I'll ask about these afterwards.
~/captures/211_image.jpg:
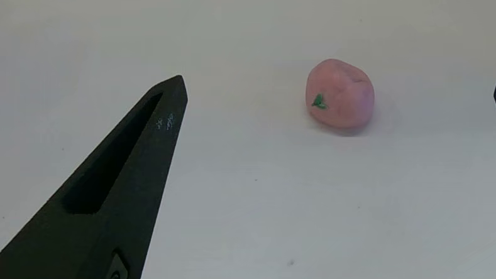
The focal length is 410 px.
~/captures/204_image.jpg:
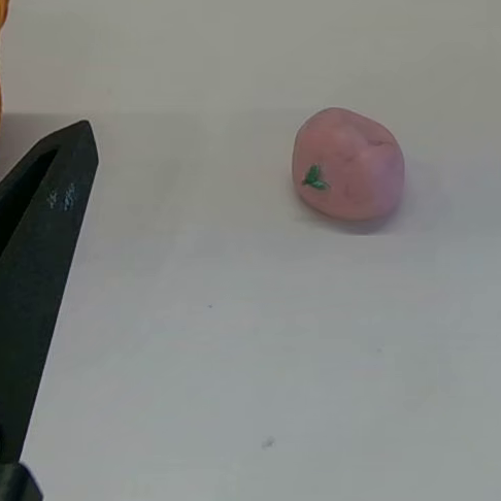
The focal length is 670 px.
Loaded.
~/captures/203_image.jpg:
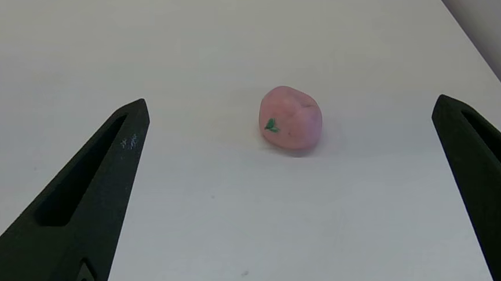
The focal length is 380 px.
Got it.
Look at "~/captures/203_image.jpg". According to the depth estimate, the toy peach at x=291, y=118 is 31.5 centimetres from the camera.
